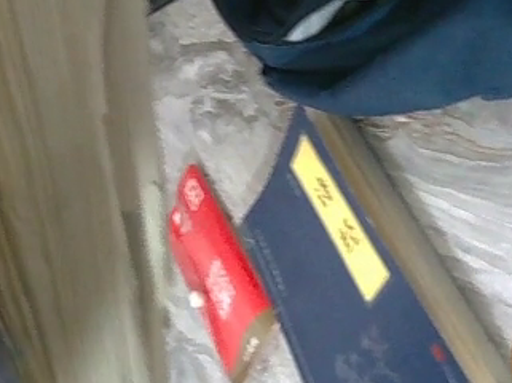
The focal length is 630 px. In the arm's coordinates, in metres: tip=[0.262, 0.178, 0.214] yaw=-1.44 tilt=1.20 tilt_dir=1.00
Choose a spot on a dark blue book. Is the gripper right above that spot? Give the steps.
Dark blue book: at (409, 382)
Going straight down, the gripper lands: right of the image
Error right in the image ~ -0.153 m
Error up in the image ~ -0.056 m
Image right, in the arm's axes = (cos(yaw), sin(yaw)) = (cos(-1.44), sin(-1.44)) = (0.130, -0.991)
Image up, in the arm's axes = (-sin(yaw), cos(yaw)) = (0.991, 0.130)
Move = error right * image right + error up * image up = -0.153 * (0.130, -0.991) + (-0.056) * (0.991, 0.130) = (-0.075, 0.144) m
Target = tip + move = (0.262, 0.178) + (-0.075, 0.144) = (0.187, 0.322) m
Length of the move = sqrt((-0.075)**2 + 0.144**2) = 0.162 m
Lined up (within 0.02 m)? 0.162 >= 0.02, so no
